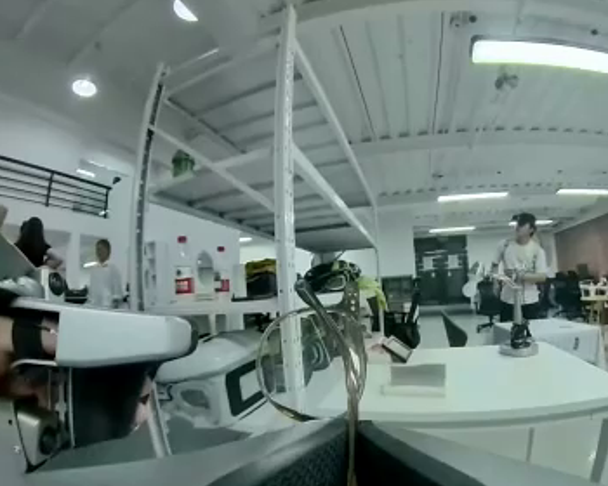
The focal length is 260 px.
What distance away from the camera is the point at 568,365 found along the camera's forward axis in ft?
1.535

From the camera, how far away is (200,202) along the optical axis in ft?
3.537

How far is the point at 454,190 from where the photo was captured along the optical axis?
4.183 meters

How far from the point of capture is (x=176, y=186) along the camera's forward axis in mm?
886

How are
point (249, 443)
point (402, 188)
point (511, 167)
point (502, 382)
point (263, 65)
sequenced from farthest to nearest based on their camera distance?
point (402, 188) > point (511, 167) > point (263, 65) > point (502, 382) > point (249, 443)

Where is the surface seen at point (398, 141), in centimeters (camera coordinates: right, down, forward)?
(109.2, -125.8, 298.1)

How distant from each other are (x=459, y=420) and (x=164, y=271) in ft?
15.382

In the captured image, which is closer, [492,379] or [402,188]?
[492,379]

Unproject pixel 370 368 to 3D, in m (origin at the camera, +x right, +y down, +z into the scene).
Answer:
(0.215, 0.420, 0.786)

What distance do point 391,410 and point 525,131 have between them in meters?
3.571

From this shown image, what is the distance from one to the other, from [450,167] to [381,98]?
1902 millimetres

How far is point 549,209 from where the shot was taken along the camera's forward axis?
3690 mm

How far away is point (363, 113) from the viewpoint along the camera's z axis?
103.47 inches

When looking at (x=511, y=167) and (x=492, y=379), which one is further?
(x=511, y=167)

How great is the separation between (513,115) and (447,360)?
2.964 m

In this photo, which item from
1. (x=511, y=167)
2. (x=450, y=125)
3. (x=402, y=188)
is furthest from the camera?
(x=402, y=188)

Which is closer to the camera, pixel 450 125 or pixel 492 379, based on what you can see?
pixel 492 379

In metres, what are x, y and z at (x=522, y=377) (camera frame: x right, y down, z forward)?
(0.577, 0.350, 0.487)

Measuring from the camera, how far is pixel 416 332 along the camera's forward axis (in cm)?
252.3

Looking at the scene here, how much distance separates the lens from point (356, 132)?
2980mm

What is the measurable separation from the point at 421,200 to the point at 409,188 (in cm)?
31.2

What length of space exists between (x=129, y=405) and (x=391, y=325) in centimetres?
278.6

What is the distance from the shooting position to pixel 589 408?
0.907ft
